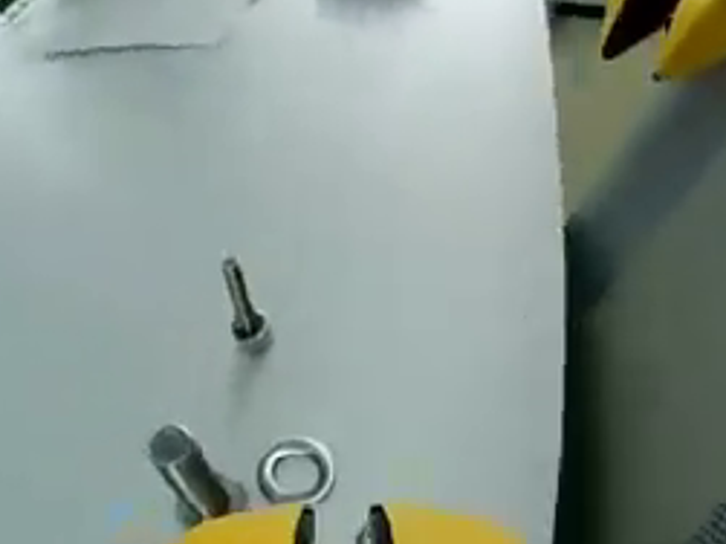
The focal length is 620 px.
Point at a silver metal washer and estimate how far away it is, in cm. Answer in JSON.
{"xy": [284, 449], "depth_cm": 27.1}
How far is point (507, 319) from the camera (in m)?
0.315
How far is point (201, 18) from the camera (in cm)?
64.1
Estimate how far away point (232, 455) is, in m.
0.269
